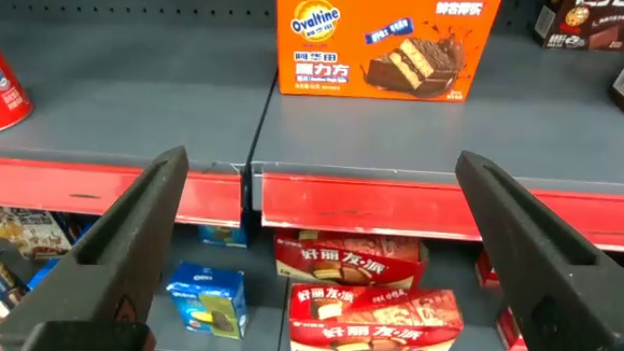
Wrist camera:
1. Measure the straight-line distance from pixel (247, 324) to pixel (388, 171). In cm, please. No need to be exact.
About 39 cm, straight-line.
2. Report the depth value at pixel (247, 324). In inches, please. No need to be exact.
Roughly 21 in from the viewpoint.
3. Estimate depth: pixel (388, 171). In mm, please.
Somewhere near 252 mm.
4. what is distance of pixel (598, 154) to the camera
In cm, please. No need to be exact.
Around 27 cm.
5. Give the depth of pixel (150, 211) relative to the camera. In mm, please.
Around 91 mm.
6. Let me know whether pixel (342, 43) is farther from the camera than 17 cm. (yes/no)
yes
